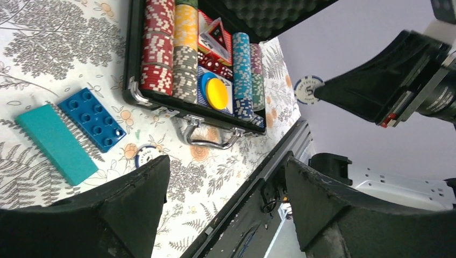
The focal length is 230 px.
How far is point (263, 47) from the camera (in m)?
0.620
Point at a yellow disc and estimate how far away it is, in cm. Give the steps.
Position in the image: (215, 88)
Edges: (214, 78), (220, 109)
Apparent size = sqrt((220 - 214)^2 + (109 - 78)^2) = 32 px
True size ≈ 4.9 cm
Depth = focal length * true size / apparent size = 230 * 4.9 / 32 = 35.2 cm
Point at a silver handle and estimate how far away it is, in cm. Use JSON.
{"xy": [193, 121], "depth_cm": 32.2}
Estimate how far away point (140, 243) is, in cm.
10.1
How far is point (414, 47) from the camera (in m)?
0.241
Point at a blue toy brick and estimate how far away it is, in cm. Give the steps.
Position in the image: (43, 126)
Edges: (31, 111), (88, 177)
Apparent size = sqrt((88 - 31)^2 + (177 - 111)^2) = 87 px
True size ≈ 7.4 cm
Depth = focal length * true size / apparent size = 230 * 7.4 / 87 = 19.6 cm
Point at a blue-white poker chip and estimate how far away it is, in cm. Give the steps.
Position in the image: (304, 87)
Edges: (303, 104), (311, 75)
Apparent size = sqrt((311 - 303)^2 + (104 - 75)^2) = 30 px
True size ≈ 3.8 cm
Depth = focal length * true size / apparent size = 230 * 3.8 / 30 = 29.1 cm
